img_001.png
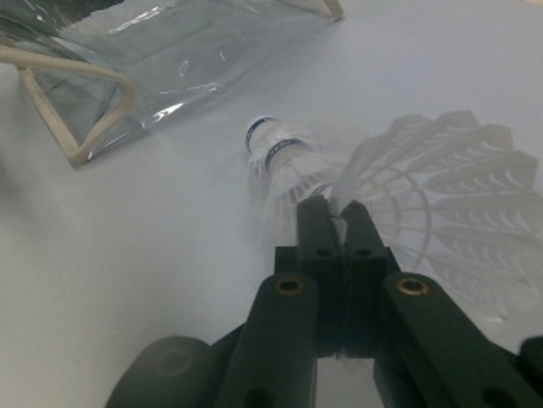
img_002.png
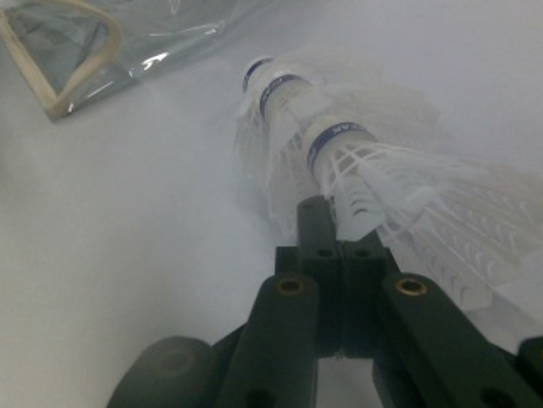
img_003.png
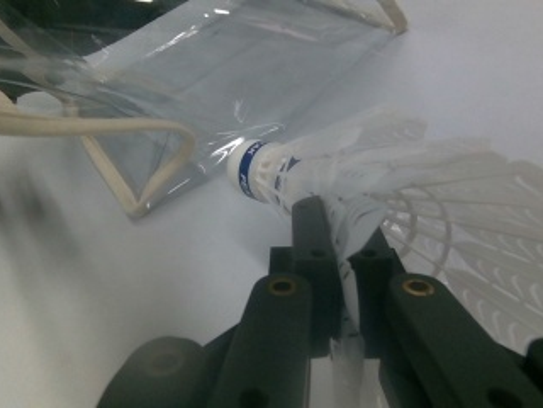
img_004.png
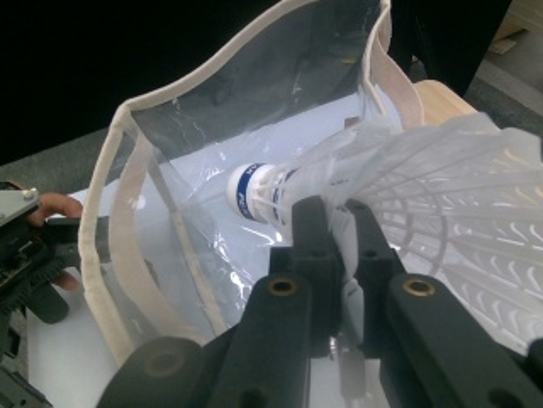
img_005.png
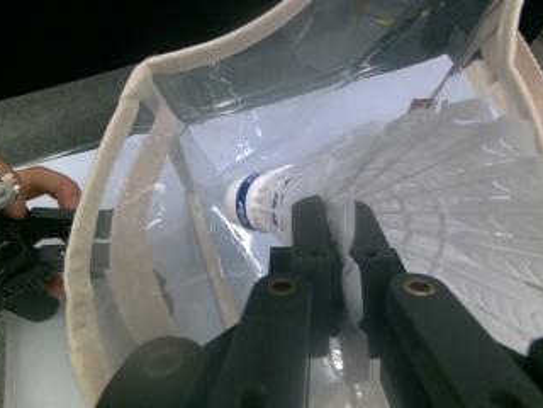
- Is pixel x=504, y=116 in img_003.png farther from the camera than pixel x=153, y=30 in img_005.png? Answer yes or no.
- No
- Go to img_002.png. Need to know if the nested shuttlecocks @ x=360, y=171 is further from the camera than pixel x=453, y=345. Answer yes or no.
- Yes
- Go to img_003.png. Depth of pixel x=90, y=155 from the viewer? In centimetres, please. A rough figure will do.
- 29 centimetres
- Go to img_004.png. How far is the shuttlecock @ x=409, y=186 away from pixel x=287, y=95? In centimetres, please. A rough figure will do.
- 22 centimetres
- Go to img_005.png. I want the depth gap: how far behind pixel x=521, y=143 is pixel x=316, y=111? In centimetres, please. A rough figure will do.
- 26 centimetres
